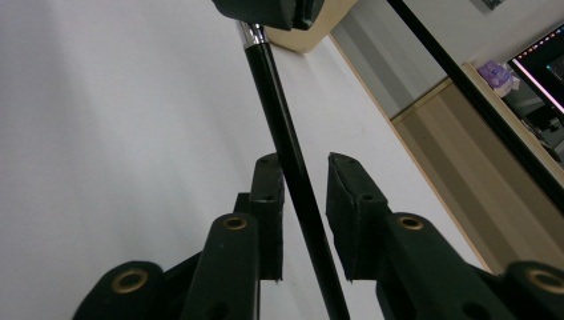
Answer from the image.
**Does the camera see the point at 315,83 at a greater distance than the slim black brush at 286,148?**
Yep

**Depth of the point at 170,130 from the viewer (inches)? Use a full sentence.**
The point at 170,130 sits 6.4 in from the camera.

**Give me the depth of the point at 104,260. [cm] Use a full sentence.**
Seen from the camera, the point at 104,260 lies at a depth of 10.7 cm.

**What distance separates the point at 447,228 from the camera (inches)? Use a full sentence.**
Seen from the camera, the point at 447,228 lies at a depth of 13.8 in.

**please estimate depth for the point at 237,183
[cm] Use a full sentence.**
Looking through the camera, the point at 237,183 is about 17.2 cm away.

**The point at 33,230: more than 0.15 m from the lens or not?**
Nope

